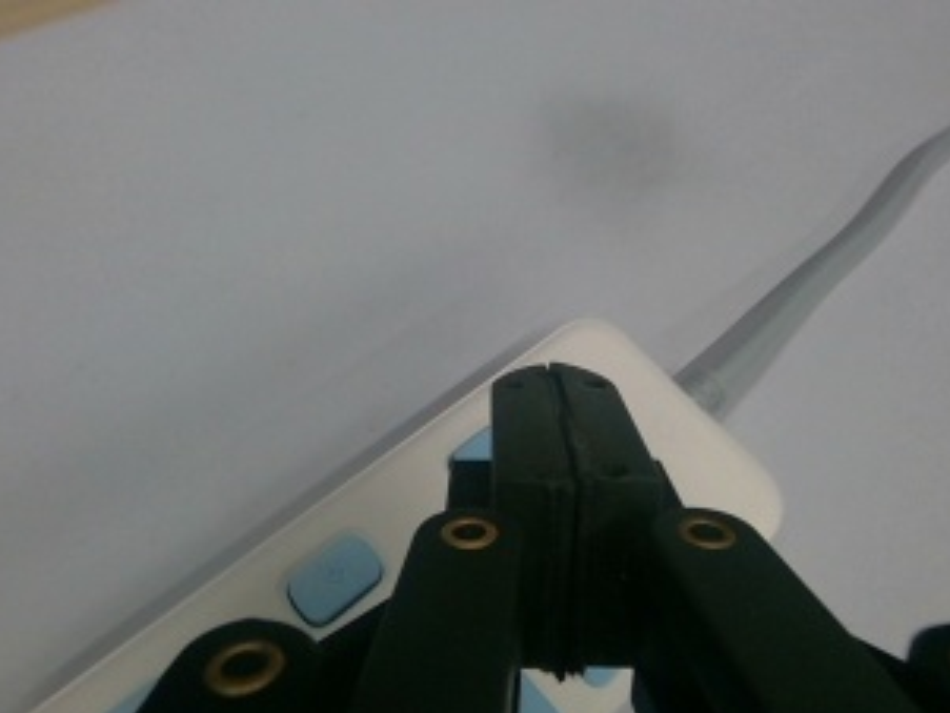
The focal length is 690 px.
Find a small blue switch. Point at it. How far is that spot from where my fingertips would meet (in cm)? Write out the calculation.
Where the fingertips would meet: at (544, 424), depth ≈ 11.4 cm
Small blue switch: at (339, 575), depth ≈ 13.8 cm
Forward = object depth - fingertip depth = 13.8 - 11.4 = 2.4 cm
Right of the fingertips ≈ -3.9 cm
Down from the fingertips ≈ 3.2 cm
Straight-line distance = sqrt(forward^2 + right^2 + down^2) = sqrt(2.4^2 + (-3.9)^2 + 3.2^2) = 5.6 cm
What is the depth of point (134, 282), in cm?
19.6
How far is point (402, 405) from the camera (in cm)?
19.0
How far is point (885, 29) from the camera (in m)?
0.31
